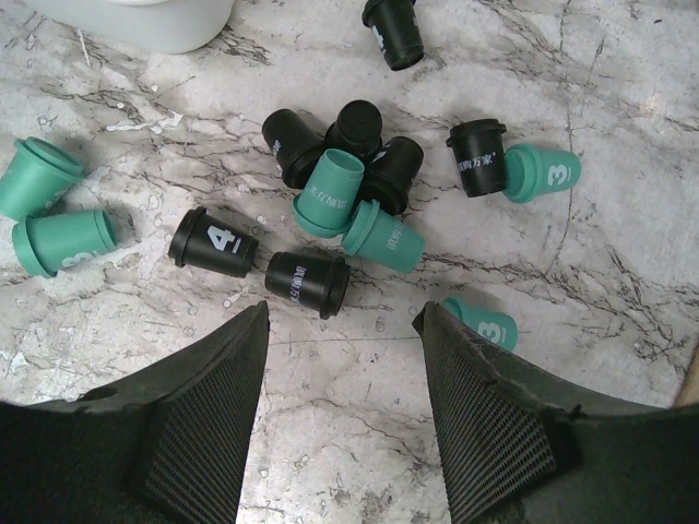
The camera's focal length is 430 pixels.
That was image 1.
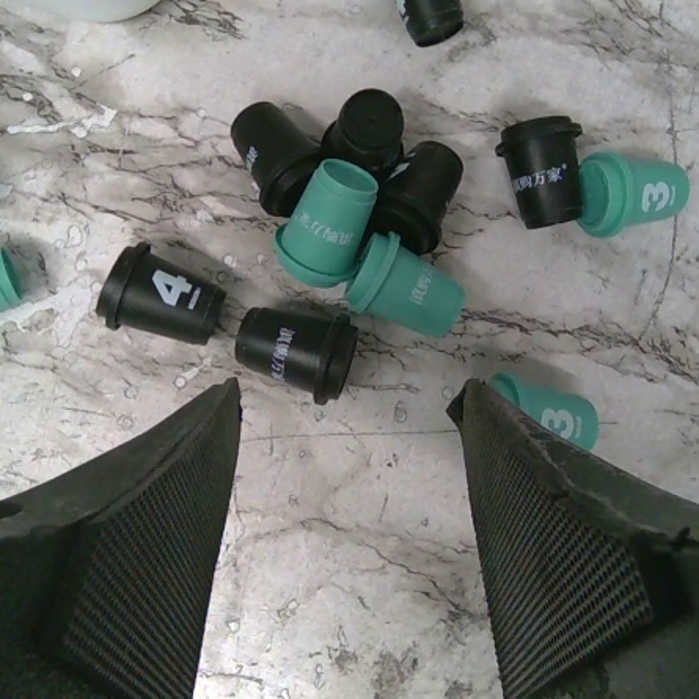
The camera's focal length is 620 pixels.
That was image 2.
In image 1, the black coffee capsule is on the left.
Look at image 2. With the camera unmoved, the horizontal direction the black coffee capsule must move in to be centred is right.
